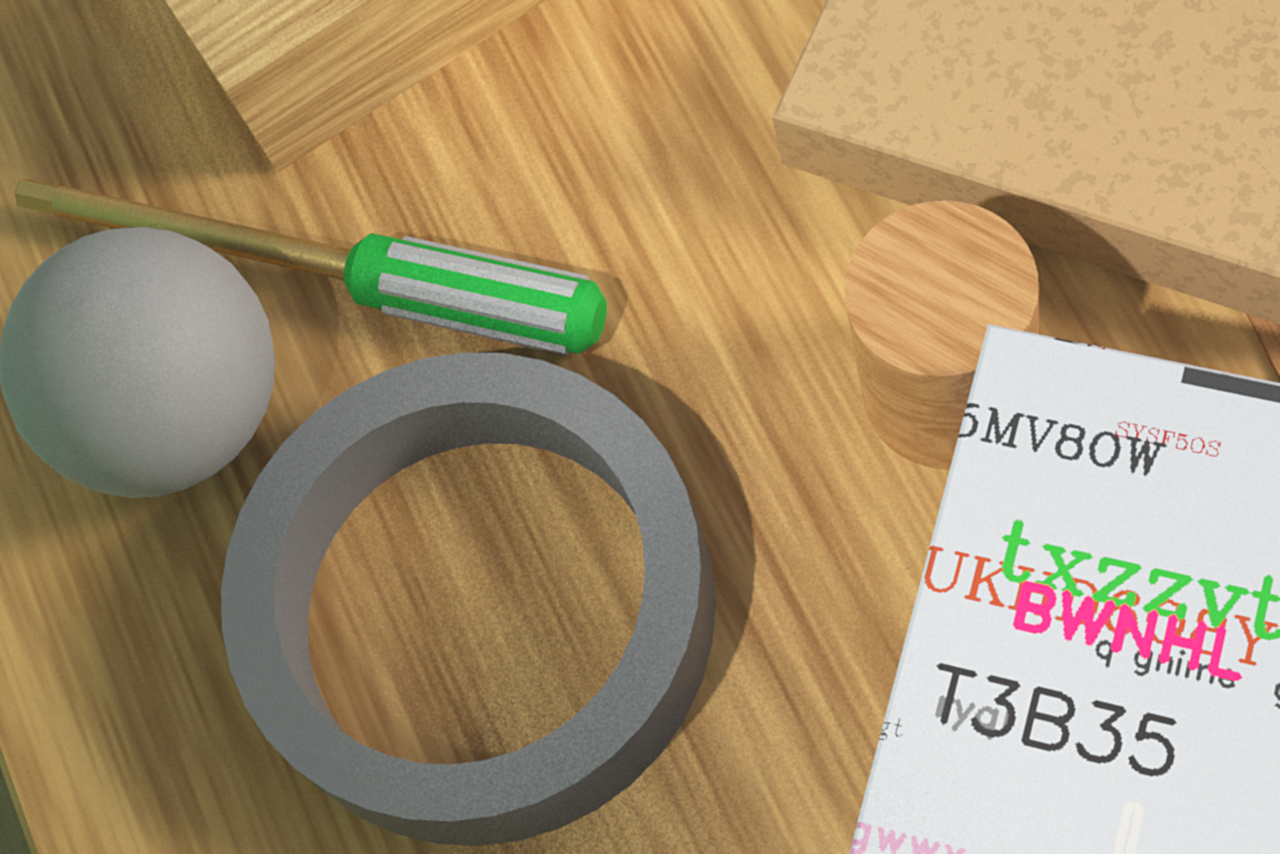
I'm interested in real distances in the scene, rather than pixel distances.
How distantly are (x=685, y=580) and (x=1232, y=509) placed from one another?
111mm

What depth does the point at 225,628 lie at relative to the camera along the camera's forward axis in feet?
1.56

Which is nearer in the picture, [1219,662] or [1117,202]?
[1219,662]

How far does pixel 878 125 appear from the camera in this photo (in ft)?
1.62

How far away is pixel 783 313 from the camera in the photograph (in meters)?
0.51

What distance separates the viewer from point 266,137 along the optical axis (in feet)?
1.74

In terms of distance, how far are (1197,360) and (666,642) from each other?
127 millimetres

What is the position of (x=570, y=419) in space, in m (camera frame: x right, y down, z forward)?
(-0.014, -0.002, 0.482)

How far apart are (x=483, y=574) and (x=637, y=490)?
4.5 centimetres

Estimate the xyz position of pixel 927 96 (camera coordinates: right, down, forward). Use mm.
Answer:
(60, -69, 495)

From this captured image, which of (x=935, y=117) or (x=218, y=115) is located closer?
(x=935, y=117)

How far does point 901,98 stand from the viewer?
0.50 metres

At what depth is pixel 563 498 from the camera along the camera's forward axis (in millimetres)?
502

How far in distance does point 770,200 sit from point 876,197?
0.92 inches

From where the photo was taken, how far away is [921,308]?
450mm

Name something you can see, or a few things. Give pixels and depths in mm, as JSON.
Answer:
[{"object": "screwdriver", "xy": [381, 272], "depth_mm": 510}, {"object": "cylinder", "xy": [932, 318], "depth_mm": 449}]

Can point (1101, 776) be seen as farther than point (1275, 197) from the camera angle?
No

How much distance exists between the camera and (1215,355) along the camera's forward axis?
49.1 cm
